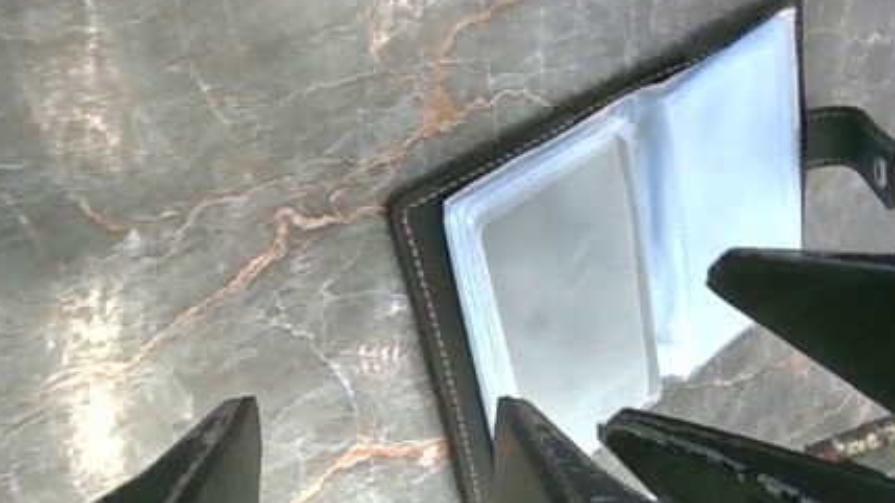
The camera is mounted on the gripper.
Prompt: On which side, left or right, of the fingers is the card holder near (560, 234)? Reply in plain English.
Response: Confirmed: right.

Prompt: Would moving the gripper 20 cm in its pointing direction leave it still before the card holder near (560, 234)?
Response: no

